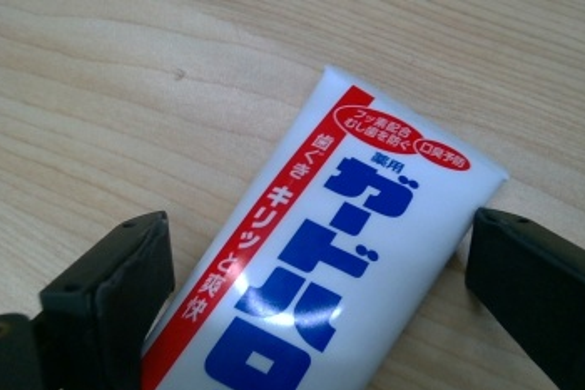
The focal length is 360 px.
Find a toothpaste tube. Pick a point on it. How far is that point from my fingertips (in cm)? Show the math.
Where the fingertips would meet: pixel (319, 221), depth: about 11.2 cm
Toothpaste tube: pixel (284, 320), depth: about 7.5 cm
Forward = object depth - fingertip depth = 7.5 - 11.2 = -3.7 cm
Right of the fingertips: about -1.0 cm
Down from the fingertips: about 1.8 cm
Distance = sqrt(forward^2 + right^2 + down^2) = sqrt((-3.7)^2 + (-1.0)^2 + 1.8^2) = 4.2 cm
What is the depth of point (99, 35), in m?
0.126
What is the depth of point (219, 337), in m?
0.074
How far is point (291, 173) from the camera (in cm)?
9.9
